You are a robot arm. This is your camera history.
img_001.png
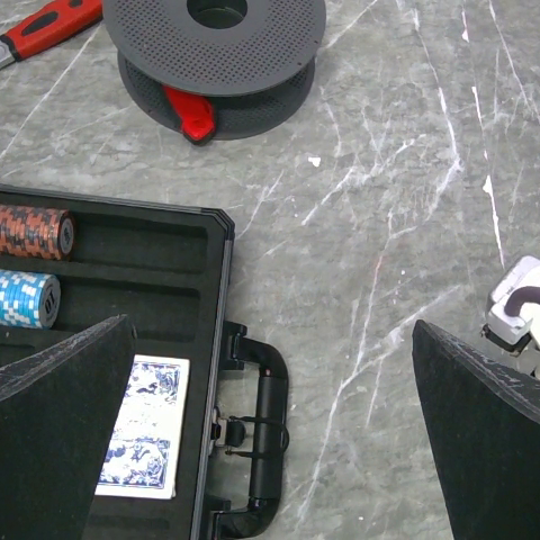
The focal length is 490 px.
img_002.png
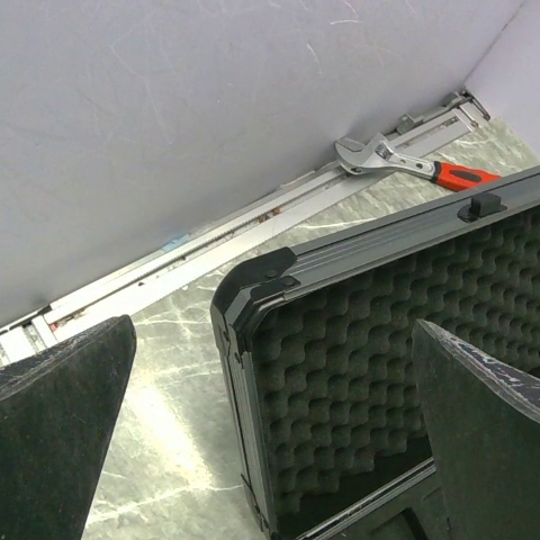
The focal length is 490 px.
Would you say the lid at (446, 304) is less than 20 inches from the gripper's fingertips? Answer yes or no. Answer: yes
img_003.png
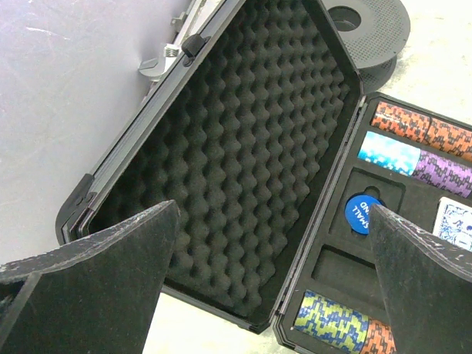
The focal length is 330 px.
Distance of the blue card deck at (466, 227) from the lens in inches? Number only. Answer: 14.5
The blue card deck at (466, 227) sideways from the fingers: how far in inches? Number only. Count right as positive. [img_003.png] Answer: +8.1
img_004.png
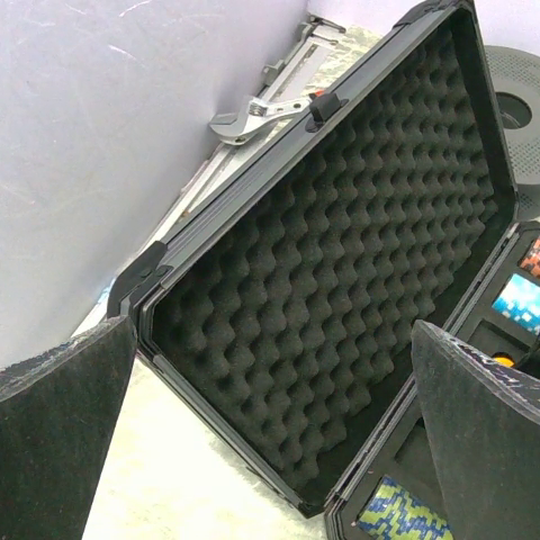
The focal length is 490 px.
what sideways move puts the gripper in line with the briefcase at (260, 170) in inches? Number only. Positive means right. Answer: -0.5
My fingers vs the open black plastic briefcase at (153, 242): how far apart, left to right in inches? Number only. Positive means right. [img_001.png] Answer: -4.2
